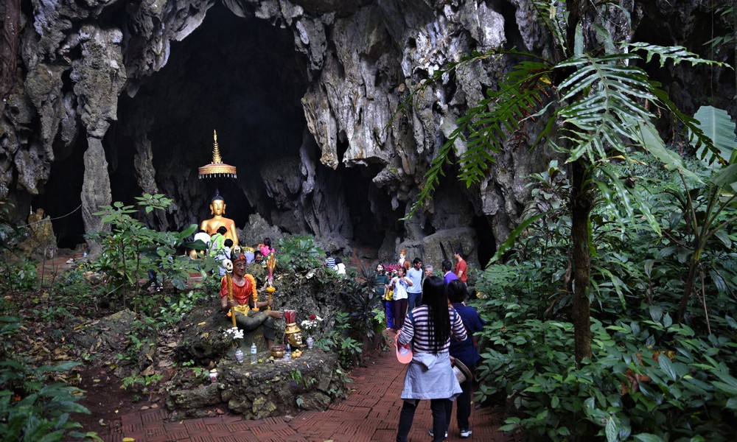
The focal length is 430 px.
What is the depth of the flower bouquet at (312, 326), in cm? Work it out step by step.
Edge pixels: (316, 315), (305, 334)
Physical span ≈ 25.9 cm
Apparent span = √((316 − 305)² + (334 − 315)²) = 22 px
Depth = focal length × physical span ÷ apparent span = 430 × 25.9 ÷ 22 = 506.2 cm
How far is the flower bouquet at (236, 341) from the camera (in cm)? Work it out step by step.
Edge pixels: (226, 329), (243, 361)
Physical span ≈ 38.3 cm
Apparent span = √((243 − 226)² + (361 − 329)²) = 36 px
Depth = focal length × physical span ÷ apparent span = 430 × 38.3 ÷ 36 = 457.5 cm
